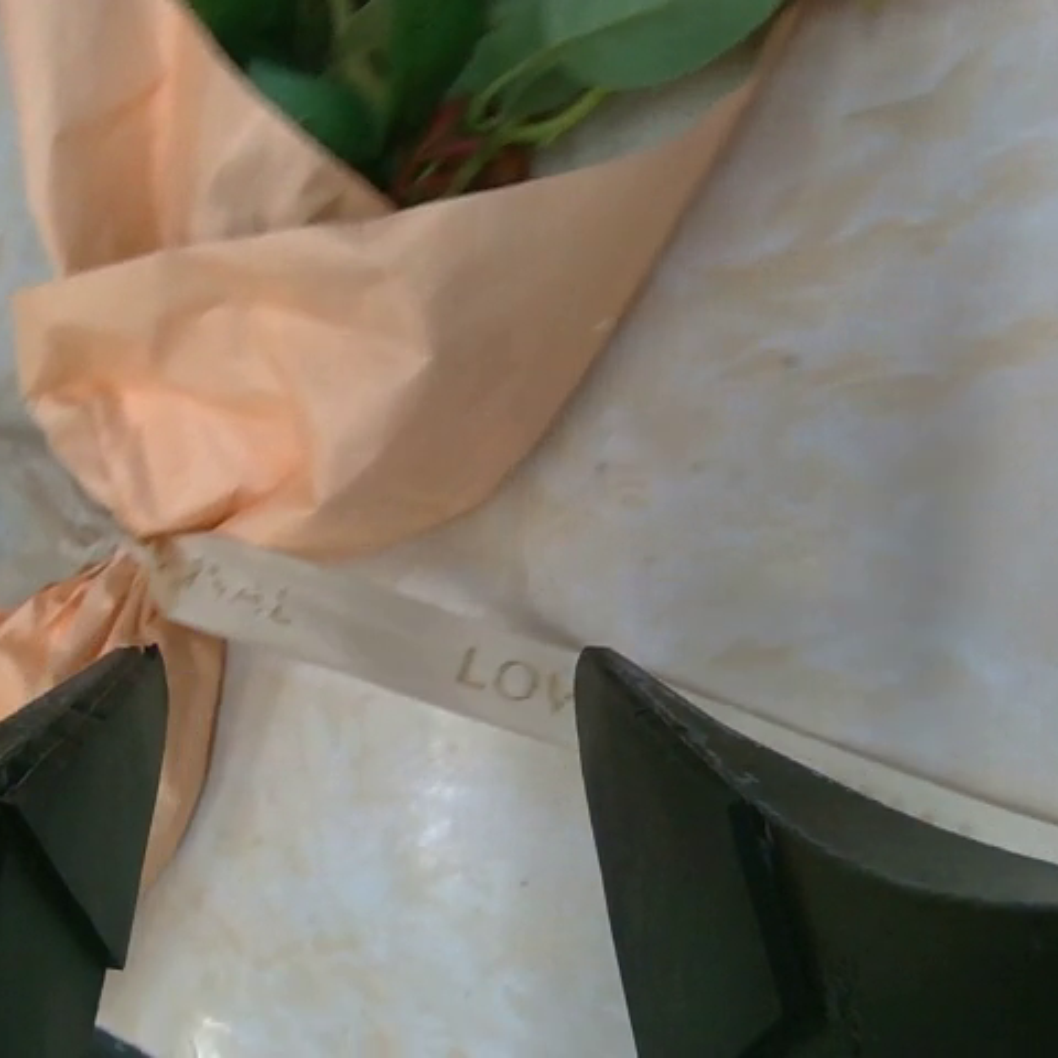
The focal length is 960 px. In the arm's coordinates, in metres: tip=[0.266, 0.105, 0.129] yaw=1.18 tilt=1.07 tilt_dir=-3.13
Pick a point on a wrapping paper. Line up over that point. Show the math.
Wrapping paper: at (307, 353)
Going straight down, the gripper lands at: (634, 641)
Error right in the picture ≈ -0.046 m
Error up in the picture ≈ 0.064 m
Picture right, in the arm's axes = (cos(yaw), sin(yaw)) = (cos(1.18), sin(1.18)) = (0.381, 0.925)
Picture up, in the arm's axes = (-sin(yaw), cos(yaw)) = (-0.925, 0.381)
Move = error right * picture right + error up * picture up = -0.046 * (0.381, 0.925) + 0.064 * (-0.925, 0.381) = (-0.077, -0.018) m
Target = tip + move = (0.266, 0.105) + (-0.077, -0.018) = (0.189, 0.087) m
Length of the move = sqrt((-0.077)^2 + (-0.018)^2) = 0.079 m
Already lined up (within 0.02 m)? 0.079 >= 0.02, so no
